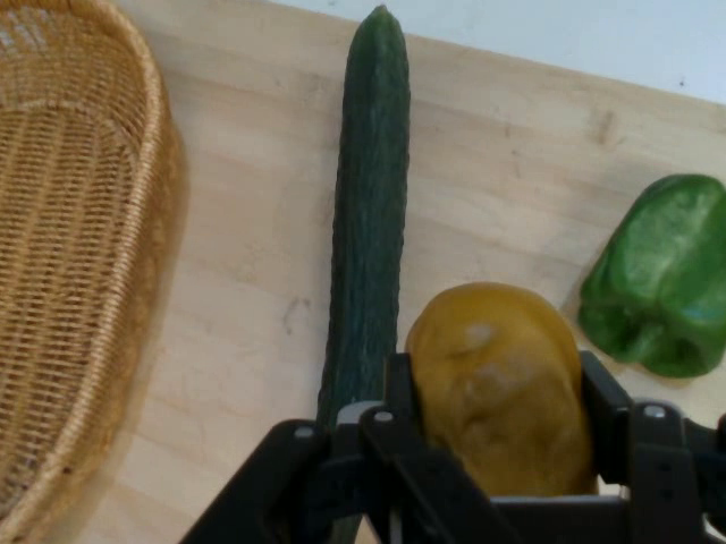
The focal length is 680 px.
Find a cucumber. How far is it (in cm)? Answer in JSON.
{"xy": [369, 220], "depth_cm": 34.8}
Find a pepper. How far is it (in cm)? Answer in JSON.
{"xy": [653, 289], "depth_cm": 28.9}
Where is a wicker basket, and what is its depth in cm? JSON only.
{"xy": [89, 142], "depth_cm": 43.5}
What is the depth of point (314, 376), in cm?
35.8
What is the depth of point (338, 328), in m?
0.335
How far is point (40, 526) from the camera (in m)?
0.294
